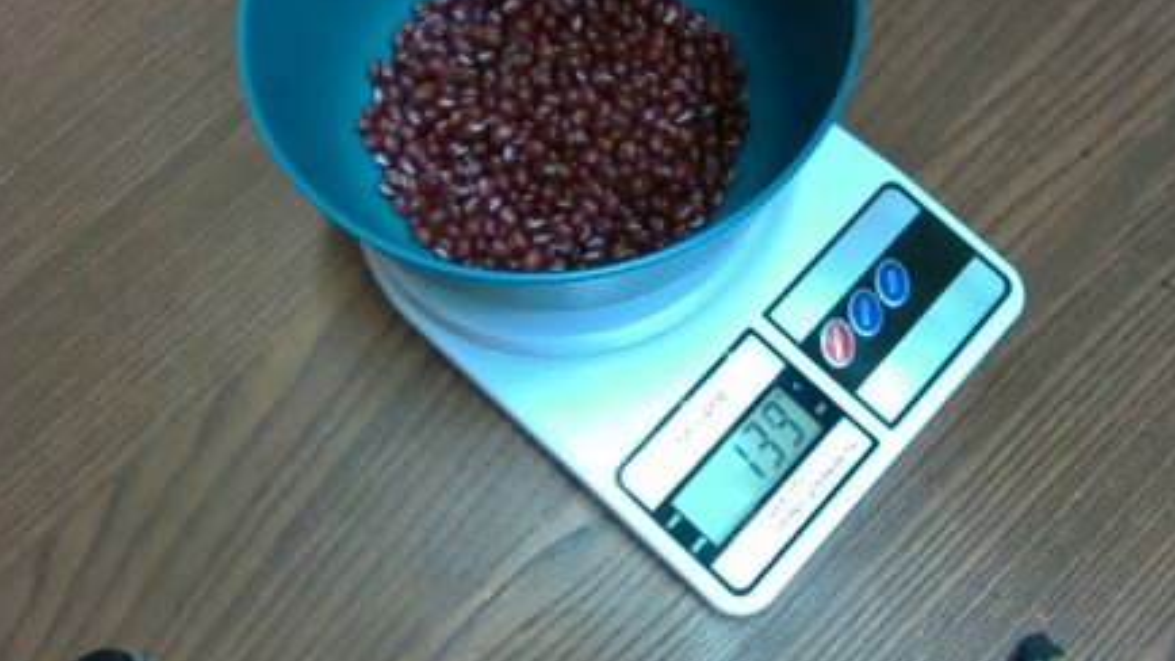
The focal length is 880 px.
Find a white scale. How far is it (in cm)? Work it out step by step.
Position in the image: (729, 399)
Opposite edges: (545, 447), (842, 131)
Size in pixels = √((842 − 545)² + (447 − 131)²) = 434 px
Real size ≈ 15.0 cm
Depth = focal length × real size / size in pixels = 880 × 15.0 / 434 = 30.4 cm
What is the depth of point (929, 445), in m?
0.29
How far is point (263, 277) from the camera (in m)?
0.33
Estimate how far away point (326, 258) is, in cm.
32.6
